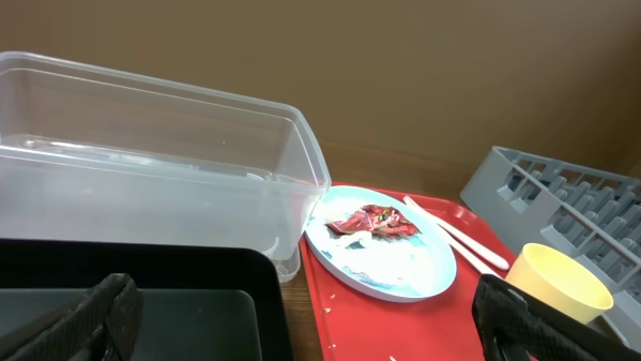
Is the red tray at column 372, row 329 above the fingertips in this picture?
No.
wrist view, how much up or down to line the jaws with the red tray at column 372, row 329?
In the wrist camera image, the vertical offset of the red tray at column 372, row 329 from the gripper's pointing line is 0.191 meters down.
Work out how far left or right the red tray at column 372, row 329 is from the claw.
The side-to-side move that centers the gripper on the red tray at column 372, row 329 is 0.059 meters to the right.
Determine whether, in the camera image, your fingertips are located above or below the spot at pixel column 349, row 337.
The fingertips appear above the spot at pixel column 349, row 337 in the camera image.
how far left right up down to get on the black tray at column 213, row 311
To line the gripper up with the black tray at column 213, row 311, it should move 0.075 meters to the left and 0.153 meters down.
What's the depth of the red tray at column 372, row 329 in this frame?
In this image, the depth of the red tray at column 372, row 329 is roughly 0.308 meters.
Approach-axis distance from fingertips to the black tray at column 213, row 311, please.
In the gripper's forward direction, the gap from the tips to the black tray at column 213, row 311 measures 0.129 meters.
